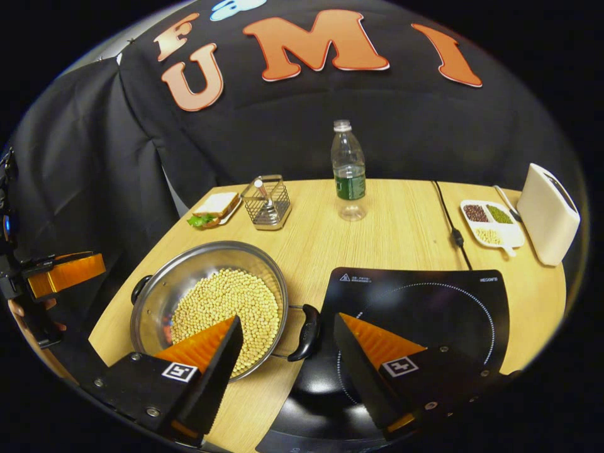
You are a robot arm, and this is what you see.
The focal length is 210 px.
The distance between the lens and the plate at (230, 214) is fifty-four centimetres.
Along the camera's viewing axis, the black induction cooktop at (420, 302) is twenty-two centimetres out.
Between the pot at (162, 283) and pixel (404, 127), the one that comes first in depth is the pot at (162, 283).
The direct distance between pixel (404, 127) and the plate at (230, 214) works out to fifty-seven centimetres.
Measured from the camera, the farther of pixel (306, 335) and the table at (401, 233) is the table at (401, 233).
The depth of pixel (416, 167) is fifty-four centimetres.
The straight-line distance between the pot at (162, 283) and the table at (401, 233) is forty-eight centimetres.
